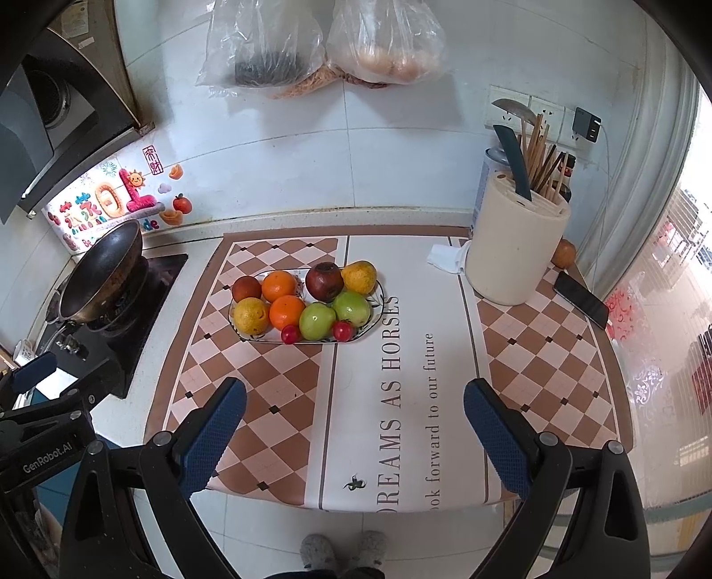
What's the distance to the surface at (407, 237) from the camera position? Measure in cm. 58.6 centimeters.
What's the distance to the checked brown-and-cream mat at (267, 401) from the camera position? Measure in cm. 38.7 centimeters.
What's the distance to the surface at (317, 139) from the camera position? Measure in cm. 46.5 centimeters.
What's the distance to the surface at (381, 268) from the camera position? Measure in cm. 53.5 centimeters.
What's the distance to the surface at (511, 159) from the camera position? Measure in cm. 31.2 centimeters.
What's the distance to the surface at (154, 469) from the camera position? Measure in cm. 5.3 centimeters.
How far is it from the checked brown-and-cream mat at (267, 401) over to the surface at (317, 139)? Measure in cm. 47.9 centimeters.
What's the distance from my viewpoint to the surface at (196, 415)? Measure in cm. 8.1 centimeters.
